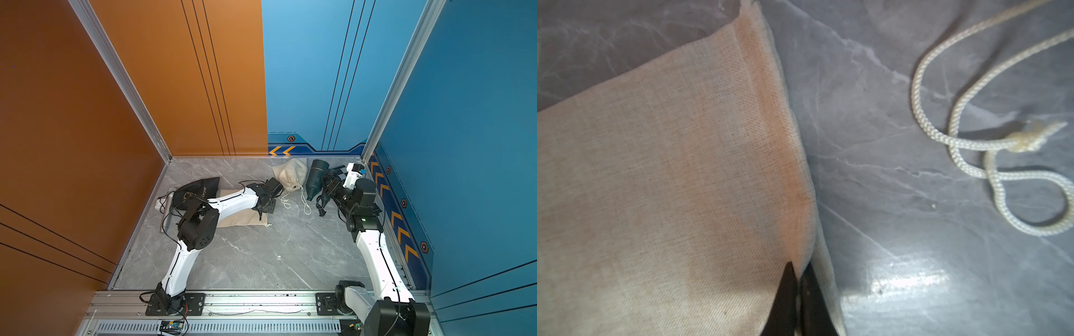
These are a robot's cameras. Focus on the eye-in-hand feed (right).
Using depth, how far is the flat beige pouch seen at <653, 188> from the spot at pixel <852, 262>, in meters? Reply in plain English. Answer: Around 0.114 m, point to point.
Estimate the distance between the camera and the spot at pixel <988, 10>. Report lengths in meters. Reply in plain English. Answer: That's 0.086 m.
Tell me the distance between the camera and the knotted white drawstring seen at <953, 141>. Report lengths in meters. Reply in plain English. Answer: Approximately 0.088 m.
